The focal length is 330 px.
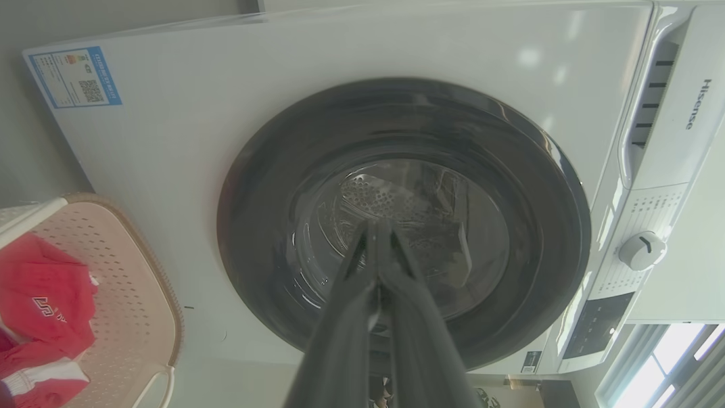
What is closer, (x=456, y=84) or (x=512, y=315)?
(x=456, y=84)

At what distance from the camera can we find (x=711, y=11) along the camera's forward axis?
0.299 m

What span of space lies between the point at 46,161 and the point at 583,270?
73.0 cm

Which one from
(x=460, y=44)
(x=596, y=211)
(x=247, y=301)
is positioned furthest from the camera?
(x=247, y=301)

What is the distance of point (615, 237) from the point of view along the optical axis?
42.9 cm

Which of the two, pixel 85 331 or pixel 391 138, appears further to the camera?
pixel 85 331

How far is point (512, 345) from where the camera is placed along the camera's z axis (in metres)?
0.465

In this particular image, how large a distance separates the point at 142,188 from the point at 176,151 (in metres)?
0.096

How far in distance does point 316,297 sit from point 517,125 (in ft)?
1.164

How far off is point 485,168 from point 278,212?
0.263 metres

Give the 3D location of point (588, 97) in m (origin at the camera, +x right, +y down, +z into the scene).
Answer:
(0.246, -0.116, 0.344)

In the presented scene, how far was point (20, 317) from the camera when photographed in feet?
1.201

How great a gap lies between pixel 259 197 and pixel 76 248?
262 millimetres

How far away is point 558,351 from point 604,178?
0.329 metres

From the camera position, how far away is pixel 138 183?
489 millimetres

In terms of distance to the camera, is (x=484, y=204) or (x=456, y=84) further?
(x=484, y=204)

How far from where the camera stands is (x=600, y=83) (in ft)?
1.103

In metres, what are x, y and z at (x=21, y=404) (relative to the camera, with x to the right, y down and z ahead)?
(-0.330, 0.194, 0.320)

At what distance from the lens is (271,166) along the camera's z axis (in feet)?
1.318

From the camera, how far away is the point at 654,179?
1.276 feet

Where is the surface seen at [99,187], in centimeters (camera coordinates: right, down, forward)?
(-38.9, -2.5, 50.7)

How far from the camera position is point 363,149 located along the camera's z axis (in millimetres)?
391

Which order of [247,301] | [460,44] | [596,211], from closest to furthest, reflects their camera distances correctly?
[460,44]
[596,211]
[247,301]
